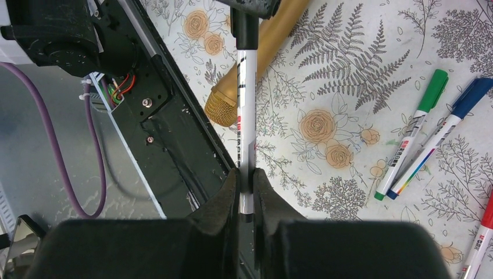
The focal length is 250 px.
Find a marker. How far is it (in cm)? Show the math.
Pixel: (435, 87)
Endpoints: (379, 200), (443, 71)
Apparent size = sqrt((443 - 379)^2 + (200 - 71)^2) = 144 px
Physical size ≈ 14.0 cm
Depth = focal length * physical size / apparent size = 250 * 14.0 / 144 = 24.3 cm
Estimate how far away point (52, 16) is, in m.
0.25
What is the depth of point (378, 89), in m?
0.27
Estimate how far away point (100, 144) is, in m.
0.42
